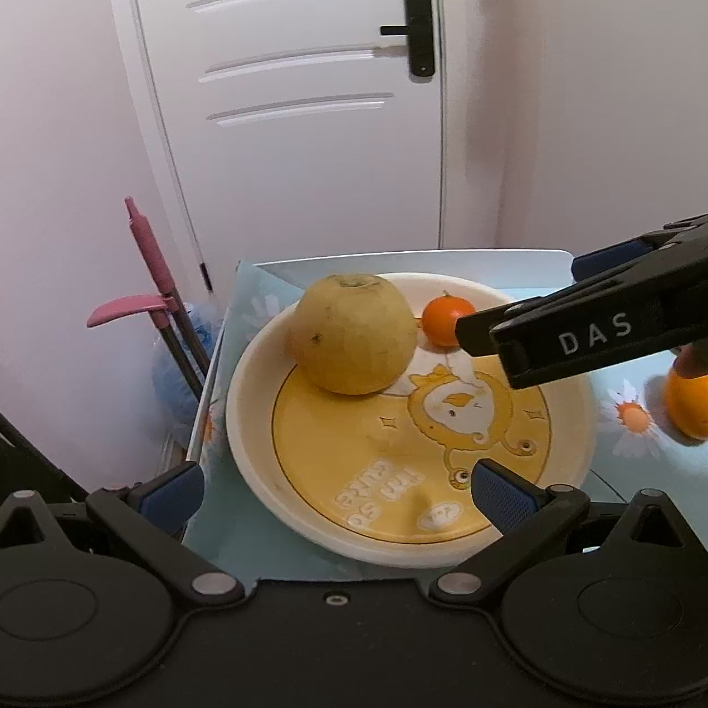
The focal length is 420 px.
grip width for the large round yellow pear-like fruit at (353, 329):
7.2 cm
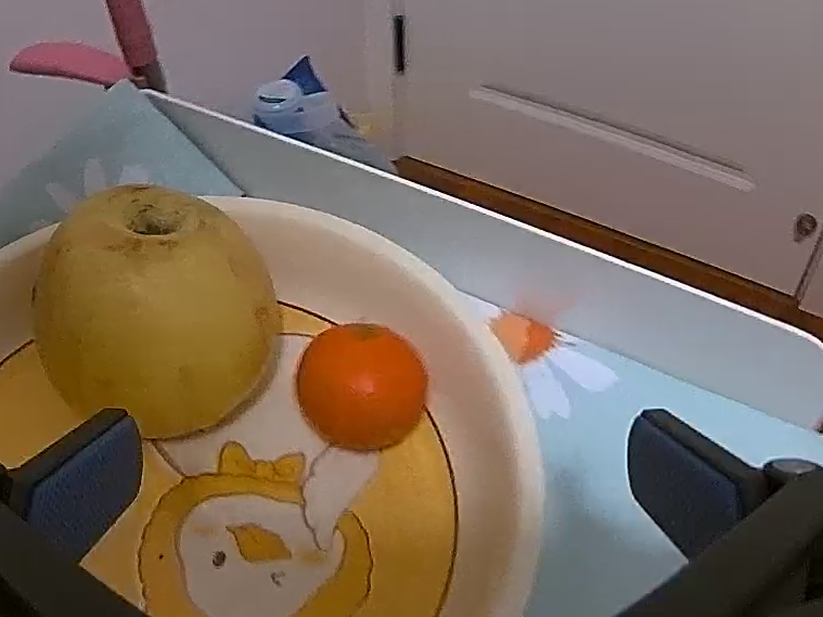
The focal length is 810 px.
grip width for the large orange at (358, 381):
3.6 cm
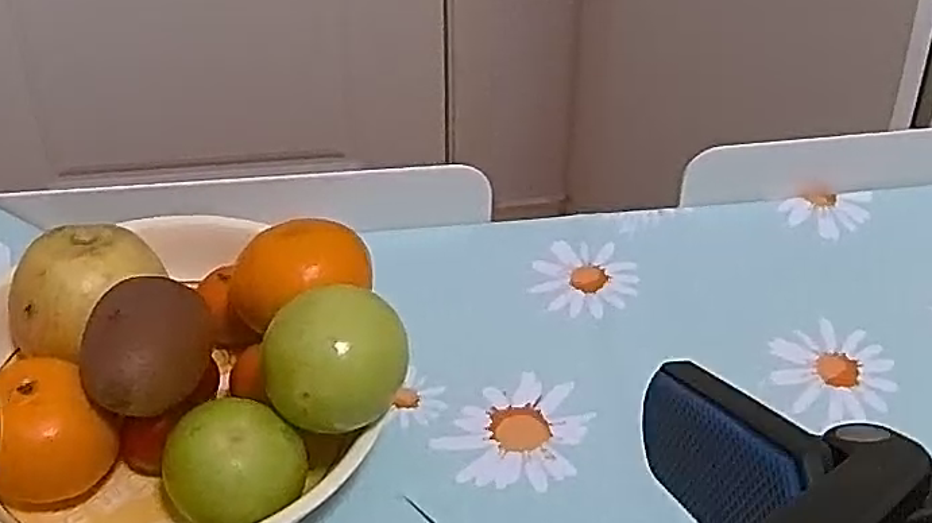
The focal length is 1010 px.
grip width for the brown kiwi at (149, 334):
4.8 cm
